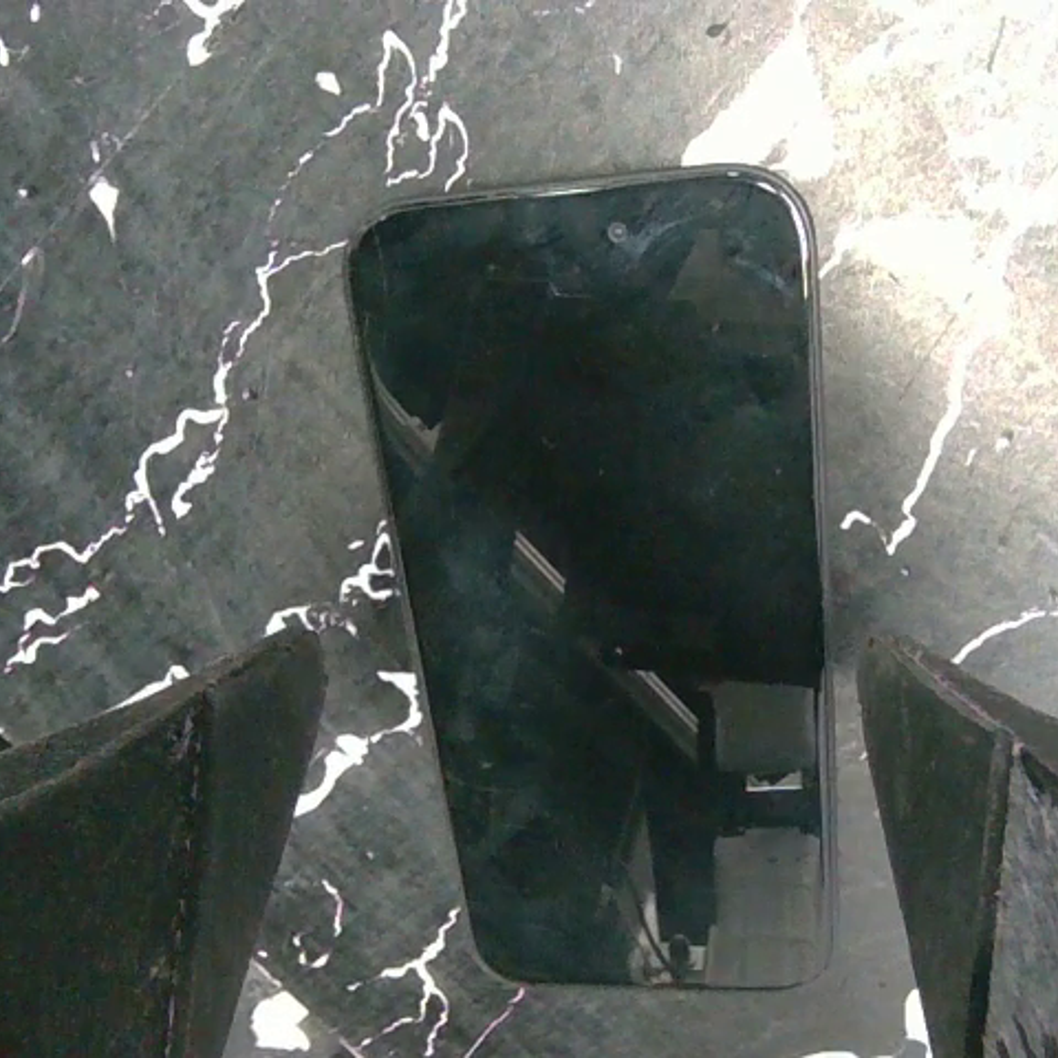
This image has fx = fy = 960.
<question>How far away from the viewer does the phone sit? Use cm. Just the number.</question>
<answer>14.4</answer>
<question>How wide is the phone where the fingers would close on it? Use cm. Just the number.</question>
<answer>7.0</answer>
